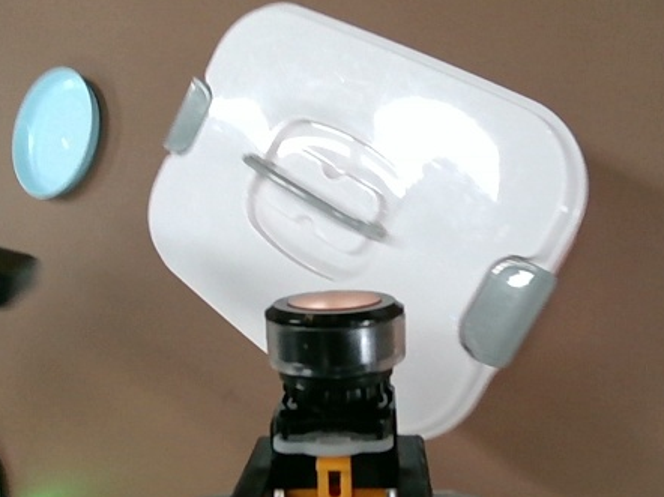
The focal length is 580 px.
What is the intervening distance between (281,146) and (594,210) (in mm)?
255

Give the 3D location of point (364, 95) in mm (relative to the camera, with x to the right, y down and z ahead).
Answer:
(23, -107, 407)

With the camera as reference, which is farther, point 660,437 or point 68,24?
point 68,24

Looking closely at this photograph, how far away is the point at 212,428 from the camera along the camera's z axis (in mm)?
645

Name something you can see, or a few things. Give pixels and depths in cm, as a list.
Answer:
- switch (335, 344): 13.0 cm

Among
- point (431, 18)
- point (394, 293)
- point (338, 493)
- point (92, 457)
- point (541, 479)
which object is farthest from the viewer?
point (92, 457)

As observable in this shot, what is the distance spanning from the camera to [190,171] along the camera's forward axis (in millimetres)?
485

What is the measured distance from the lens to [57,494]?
2.550ft

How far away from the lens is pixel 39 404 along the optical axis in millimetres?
820

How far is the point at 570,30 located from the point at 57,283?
71.5 centimetres

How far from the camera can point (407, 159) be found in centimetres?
38.2

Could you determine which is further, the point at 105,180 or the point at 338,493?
the point at 105,180

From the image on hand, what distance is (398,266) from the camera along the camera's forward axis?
37.6 cm

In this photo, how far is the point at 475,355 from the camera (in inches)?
13.37

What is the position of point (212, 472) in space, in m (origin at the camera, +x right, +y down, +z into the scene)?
(-0.129, 0.244, 0.639)

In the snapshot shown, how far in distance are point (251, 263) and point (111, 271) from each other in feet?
1.298

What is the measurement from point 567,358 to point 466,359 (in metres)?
0.158

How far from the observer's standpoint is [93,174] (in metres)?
0.813
